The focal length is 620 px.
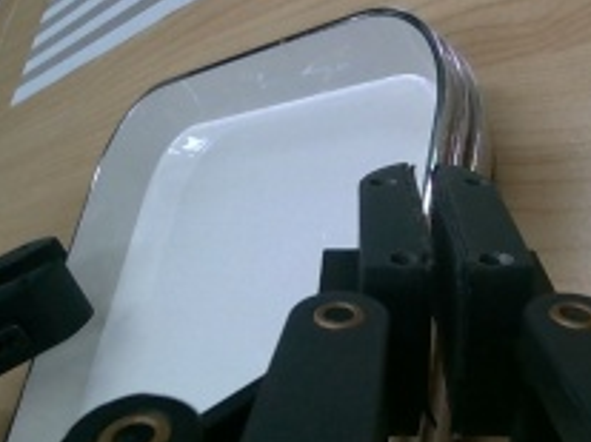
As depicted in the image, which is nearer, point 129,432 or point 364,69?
point 129,432

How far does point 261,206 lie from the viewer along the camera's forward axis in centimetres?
19.1

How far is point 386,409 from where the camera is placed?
0.062 meters

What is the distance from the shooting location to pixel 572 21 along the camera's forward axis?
13.6cm

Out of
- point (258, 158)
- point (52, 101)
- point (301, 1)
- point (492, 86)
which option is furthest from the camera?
point (52, 101)

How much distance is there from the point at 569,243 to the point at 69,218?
256mm

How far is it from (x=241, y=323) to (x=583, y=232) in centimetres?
9.8

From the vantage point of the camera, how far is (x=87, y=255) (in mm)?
224

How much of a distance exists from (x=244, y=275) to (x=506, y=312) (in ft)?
0.396

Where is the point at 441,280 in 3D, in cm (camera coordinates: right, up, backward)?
(2.0, -0.8, -8.3)

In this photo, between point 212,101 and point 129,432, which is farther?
point 212,101

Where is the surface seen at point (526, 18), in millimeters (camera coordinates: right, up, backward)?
(58, 51, -147)

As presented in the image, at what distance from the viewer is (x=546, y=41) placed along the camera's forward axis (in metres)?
0.140

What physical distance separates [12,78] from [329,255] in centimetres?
47.6

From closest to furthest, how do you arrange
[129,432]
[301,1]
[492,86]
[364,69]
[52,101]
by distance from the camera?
[129,432] → [492,86] → [364,69] → [301,1] → [52,101]

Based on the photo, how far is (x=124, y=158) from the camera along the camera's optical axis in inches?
9.01

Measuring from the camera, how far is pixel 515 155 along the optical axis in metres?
0.138

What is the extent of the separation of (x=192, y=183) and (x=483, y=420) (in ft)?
0.528

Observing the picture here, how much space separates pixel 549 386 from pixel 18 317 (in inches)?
6.87

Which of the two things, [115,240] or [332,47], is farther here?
[115,240]

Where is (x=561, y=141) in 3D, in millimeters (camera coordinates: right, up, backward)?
(58, 17, -130)

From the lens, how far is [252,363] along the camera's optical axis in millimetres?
172

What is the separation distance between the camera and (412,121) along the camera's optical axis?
0.157 meters
